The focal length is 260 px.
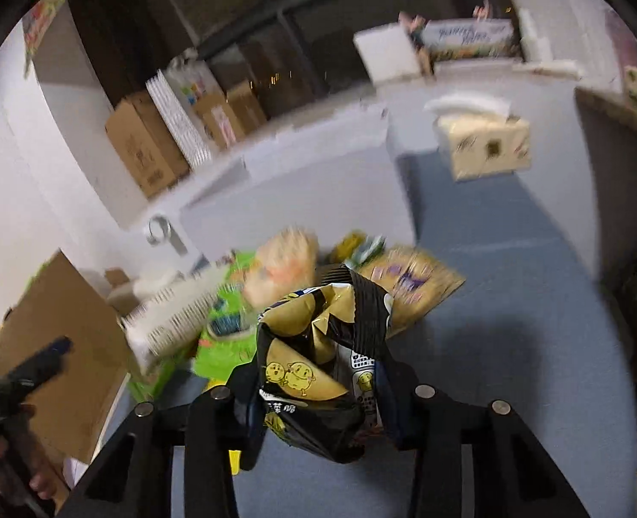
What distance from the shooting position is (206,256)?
360mm

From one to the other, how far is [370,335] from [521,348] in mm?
137

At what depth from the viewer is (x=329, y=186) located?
24.3cm

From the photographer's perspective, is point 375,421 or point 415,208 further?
point 415,208

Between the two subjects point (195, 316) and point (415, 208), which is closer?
point (195, 316)

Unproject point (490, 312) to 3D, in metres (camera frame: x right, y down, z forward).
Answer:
(0.137, 0.041, 0.174)

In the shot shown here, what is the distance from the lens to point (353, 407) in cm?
7.9

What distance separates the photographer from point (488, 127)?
0.264 m

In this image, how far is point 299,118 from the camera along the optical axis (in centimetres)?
57.6

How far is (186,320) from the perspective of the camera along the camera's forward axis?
23.1 centimetres

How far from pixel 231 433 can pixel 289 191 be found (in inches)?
8.95

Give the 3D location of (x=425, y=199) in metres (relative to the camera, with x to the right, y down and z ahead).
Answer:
(0.143, -0.081, 0.328)

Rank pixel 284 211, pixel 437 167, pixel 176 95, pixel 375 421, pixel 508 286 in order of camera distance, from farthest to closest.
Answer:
pixel 176 95, pixel 437 167, pixel 284 211, pixel 508 286, pixel 375 421

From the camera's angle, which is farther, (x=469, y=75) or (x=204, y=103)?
(x=204, y=103)

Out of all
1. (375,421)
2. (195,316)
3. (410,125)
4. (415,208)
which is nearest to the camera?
(375,421)

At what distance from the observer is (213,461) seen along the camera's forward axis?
0.045 metres

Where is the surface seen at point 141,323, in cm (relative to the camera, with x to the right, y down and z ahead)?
(-17.3, 6.0, 20.8)

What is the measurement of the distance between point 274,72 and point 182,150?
0.476 m

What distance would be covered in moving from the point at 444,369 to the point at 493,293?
0.265 feet

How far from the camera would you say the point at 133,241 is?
816 mm

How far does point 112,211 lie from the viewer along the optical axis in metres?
0.751

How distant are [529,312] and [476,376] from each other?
0.235ft

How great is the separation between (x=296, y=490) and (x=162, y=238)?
0.773 metres
